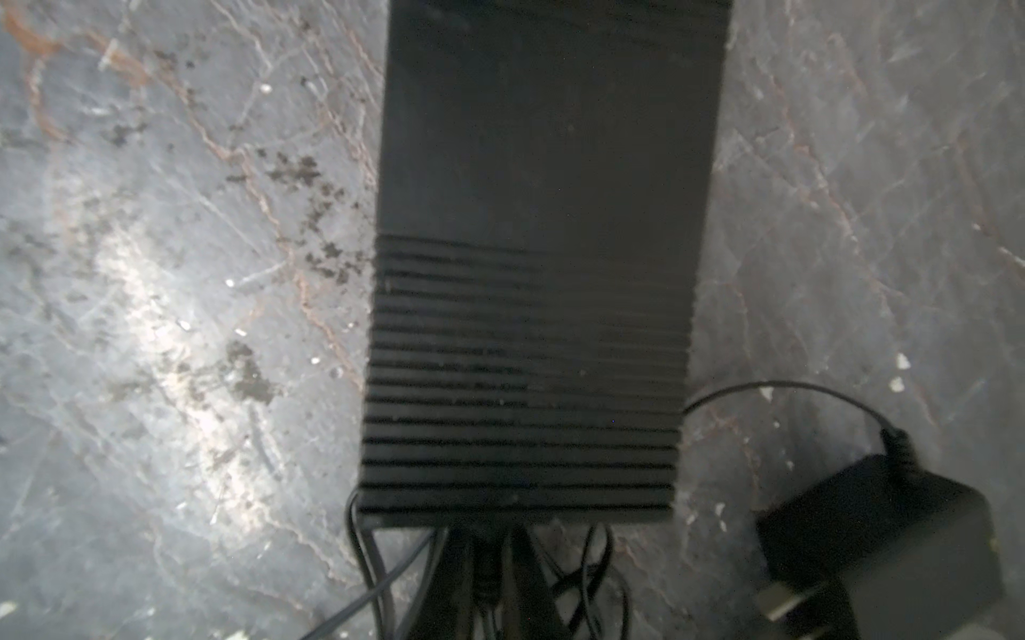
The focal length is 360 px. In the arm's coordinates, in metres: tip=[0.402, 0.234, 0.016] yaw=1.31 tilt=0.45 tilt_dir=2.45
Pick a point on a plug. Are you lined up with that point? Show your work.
Plug: at (486, 579)
Spot straight below the gripper: (487, 525)
Gap right in the image ≈ -0.004 m
Gap up in the image ≈ -0.002 m
Image right, in the arm's axes = (cos(yaw), sin(yaw)) = (cos(1.31), sin(1.31)) = (0.258, 0.966)
Image up, in the arm's axes = (-sin(yaw), cos(yaw)) = (-0.966, 0.258)
Move = gap right × image right + gap up × image up = -0.004 × (0.258, 0.966) + (-0.002) × (-0.966, 0.258) = (0.001, -0.004) m
New position = tip + move = (0.402, 0.234) + (0.001, -0.004) = (0.403, 0.230) m
Length of the move = √(0.001² + (-0.004)²) = 0.004 m
Lined up (within 0.02 m)? 0.004 < 0.02, so yes
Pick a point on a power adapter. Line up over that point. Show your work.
Power adapter: at (881, 553)
Spot straight below the gripper: (487, 525)
Gap right in the image ≈ 0.100 m
Gap up in the image ≈ -0.007 m
Image right, in the arm's axes = (cos(yaw), sin(yaw)) = (cos(1.31), sin(1.31)) = (0.258, 0.966)
Image up, in the arm's axes = (-sin(yaw), cos(yaw)) = (-0.966, 0.258)
Move = gap right × image right + gap up × image up = 0.100 × (0.258, 0.966) + (-0.007) × (-0.966, 0.258) = (0.033, 0.095) m
New position = tip + move = (0.402, 0.234) + (0.033, 0.095) = (0.435, 0.329) m
Length of the move = √(0.033² + 0.095²) = 0.101 m
Already lined up (within 0.02 m)? 0.101 ≥ 0.02, so no
